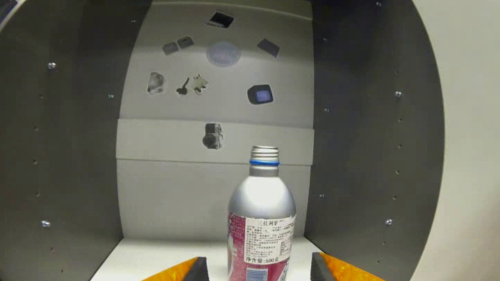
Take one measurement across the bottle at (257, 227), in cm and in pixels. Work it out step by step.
Actual span ≈ 5.6 cm
Edge pixels: (228, 227), (293, 229)
Span in the image = √((293 − 228)² + (229 − 227)²) = 65 px
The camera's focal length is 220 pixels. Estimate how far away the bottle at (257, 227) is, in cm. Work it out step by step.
Depth = focal length × actual span ÷ span in the image = 220 × 5.6 ÷ 65 = 19.0 cm
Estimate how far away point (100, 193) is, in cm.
25.8
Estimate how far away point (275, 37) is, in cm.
38.5
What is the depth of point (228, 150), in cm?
36.4
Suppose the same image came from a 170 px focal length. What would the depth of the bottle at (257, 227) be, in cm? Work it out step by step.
Depth = focal length × actual span ÷ span in the image = 170 × 5.6 ÷ 65 = 14.6 cm
